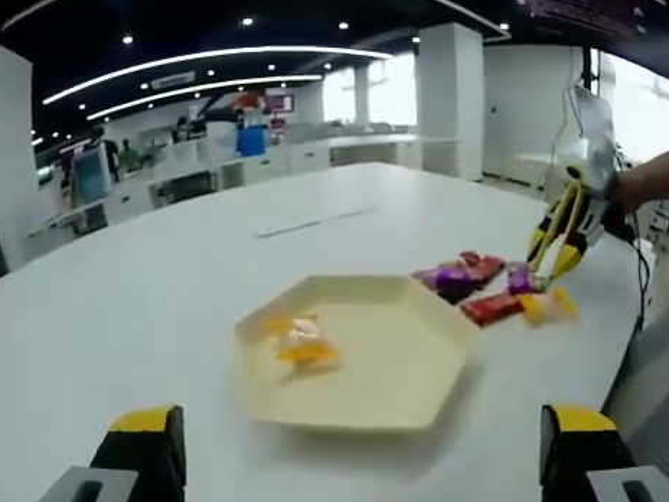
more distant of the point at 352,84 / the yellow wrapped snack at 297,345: the point at 352,84
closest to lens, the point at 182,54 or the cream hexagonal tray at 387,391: the cream hexagonal tray at 387,391
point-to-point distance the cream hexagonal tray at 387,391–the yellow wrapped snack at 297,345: 0.09 m
